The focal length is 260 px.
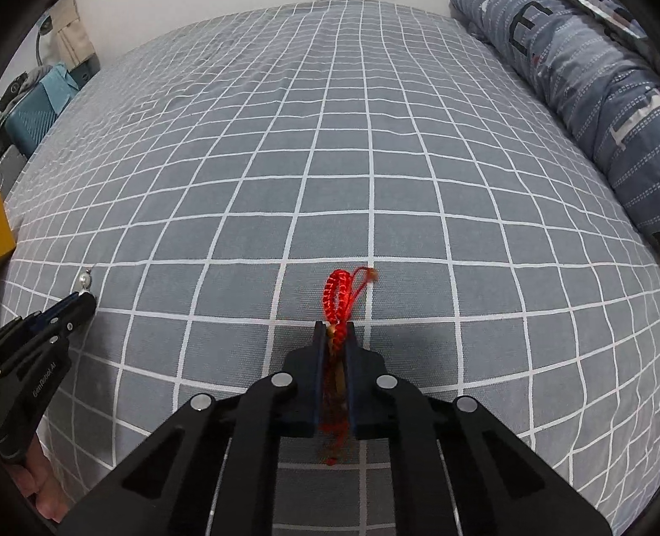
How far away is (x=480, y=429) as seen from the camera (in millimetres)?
52

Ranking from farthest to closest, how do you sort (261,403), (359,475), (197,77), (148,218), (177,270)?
(197,77)
(148,218)
(177,270)
(359,475)
(261,403)

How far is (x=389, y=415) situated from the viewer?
67mm

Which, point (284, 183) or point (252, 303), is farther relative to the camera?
point (284, 183)

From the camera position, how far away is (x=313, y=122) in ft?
0.746

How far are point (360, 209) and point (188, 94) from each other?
1.185ft

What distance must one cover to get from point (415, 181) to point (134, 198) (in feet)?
0.808

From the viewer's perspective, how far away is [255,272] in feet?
0.471

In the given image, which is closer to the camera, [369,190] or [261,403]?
[261,403]

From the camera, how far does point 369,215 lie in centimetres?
16.3

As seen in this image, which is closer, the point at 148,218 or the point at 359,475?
the point at 359,475

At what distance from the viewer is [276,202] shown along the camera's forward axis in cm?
17.1

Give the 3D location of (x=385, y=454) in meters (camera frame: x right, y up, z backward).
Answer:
(0.025, -0.087, -0.096)

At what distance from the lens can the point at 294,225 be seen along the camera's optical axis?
0.527ft

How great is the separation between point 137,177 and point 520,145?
0.429m

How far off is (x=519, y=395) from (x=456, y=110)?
0.306m

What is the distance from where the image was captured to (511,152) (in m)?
0.208

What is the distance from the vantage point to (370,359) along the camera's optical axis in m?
0.092

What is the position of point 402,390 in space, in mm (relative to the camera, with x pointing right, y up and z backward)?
(22, -38, -72)

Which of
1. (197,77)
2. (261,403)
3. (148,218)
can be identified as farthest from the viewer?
(197,77)

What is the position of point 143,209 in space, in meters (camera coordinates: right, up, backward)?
(-0.159, 0.049, -0.175)

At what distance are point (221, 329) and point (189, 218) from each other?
0.091 m

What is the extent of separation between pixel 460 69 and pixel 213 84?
1.435ft
